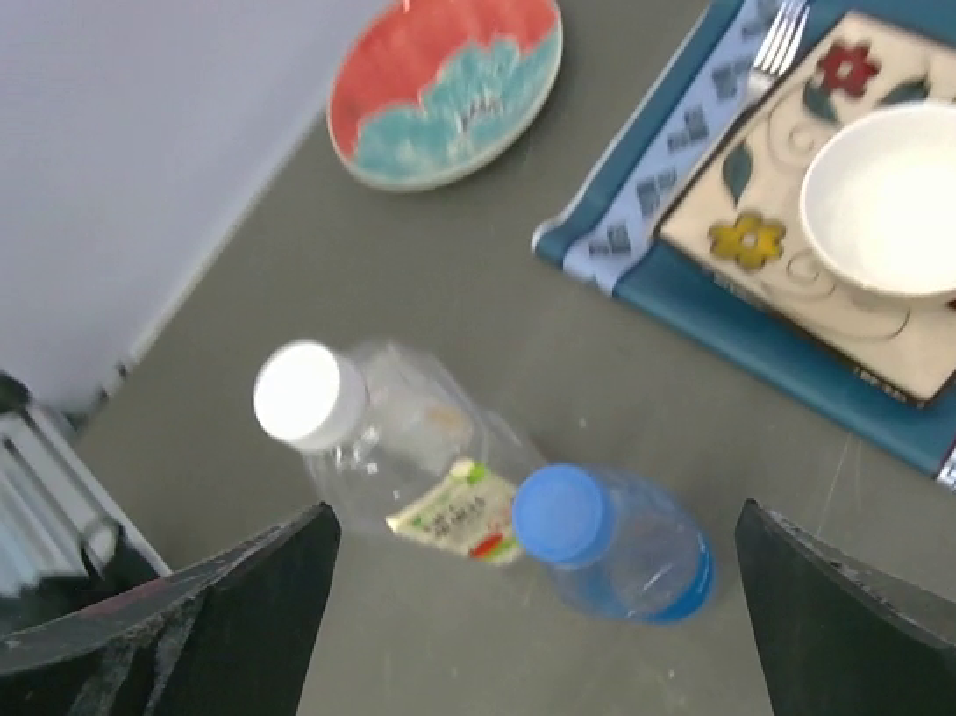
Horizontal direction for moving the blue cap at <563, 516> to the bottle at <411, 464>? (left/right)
Left

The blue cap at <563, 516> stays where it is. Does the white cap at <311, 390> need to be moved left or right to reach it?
Right

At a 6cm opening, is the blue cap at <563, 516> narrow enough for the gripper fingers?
Yep

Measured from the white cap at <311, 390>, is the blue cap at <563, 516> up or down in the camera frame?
Down

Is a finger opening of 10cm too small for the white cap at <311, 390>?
Nope

